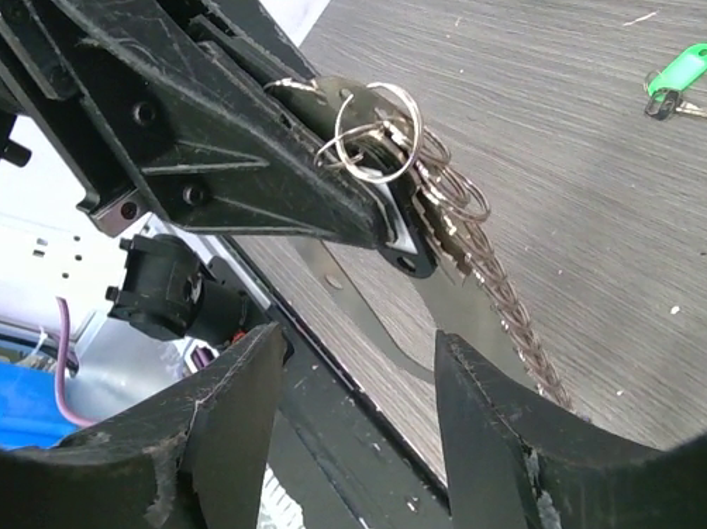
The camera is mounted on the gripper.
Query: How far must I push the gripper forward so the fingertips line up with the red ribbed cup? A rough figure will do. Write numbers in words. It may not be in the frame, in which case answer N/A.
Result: N/A
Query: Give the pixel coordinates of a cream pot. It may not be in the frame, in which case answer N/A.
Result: N/A
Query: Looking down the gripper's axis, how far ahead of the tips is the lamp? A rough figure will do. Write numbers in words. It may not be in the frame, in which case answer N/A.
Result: N/A
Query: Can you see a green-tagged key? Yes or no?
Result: Yes
